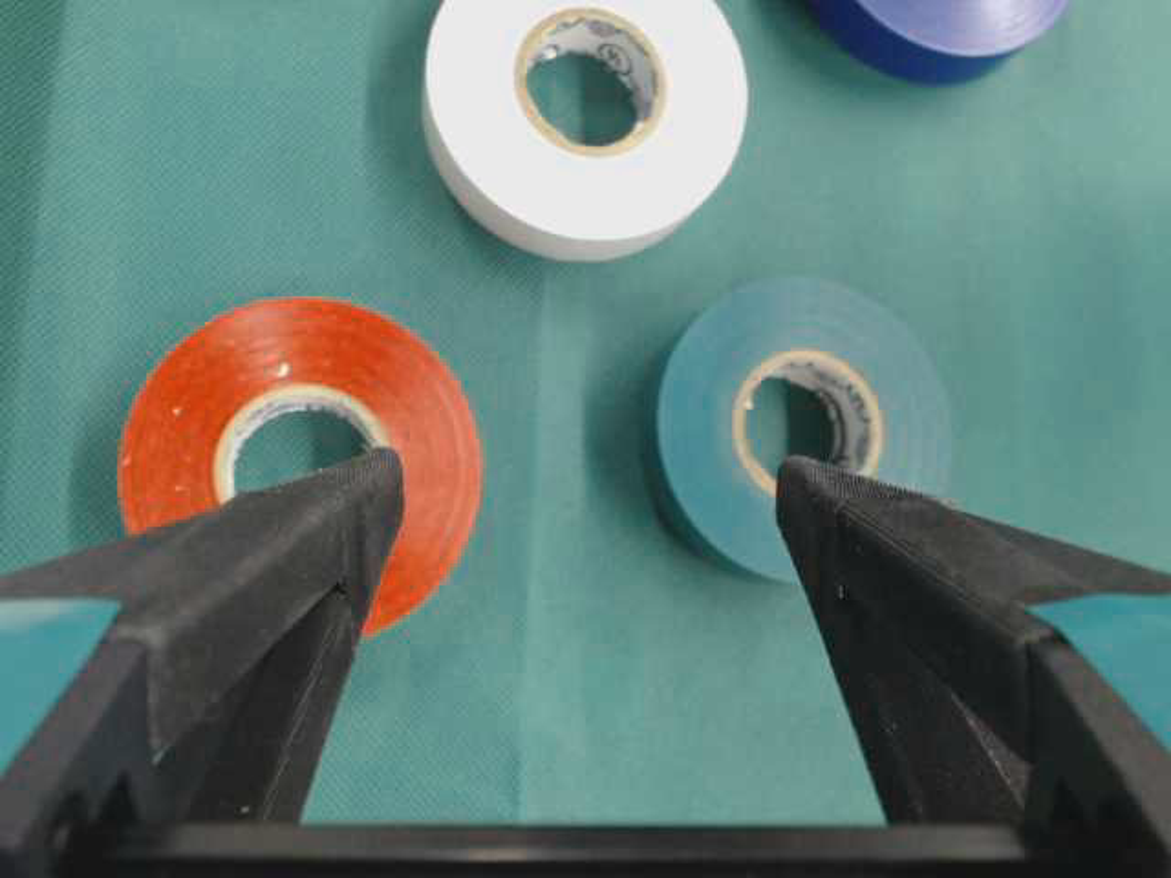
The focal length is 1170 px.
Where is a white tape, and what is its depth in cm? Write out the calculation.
Location: (562, 200)
Edges: (425, 130), (741, 130)
Size in pixels = 741 - 425 = 316 px
Physical size ~ 7.5 cm
Distance = focal length * physical size / size in pixels = 1170 * 7.5 / 316 = 27.8 cm
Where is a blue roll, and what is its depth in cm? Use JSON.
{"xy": [811, 333], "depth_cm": 27.4}
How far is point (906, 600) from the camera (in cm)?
12.3
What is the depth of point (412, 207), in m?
0.277
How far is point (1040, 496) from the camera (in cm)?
30.2
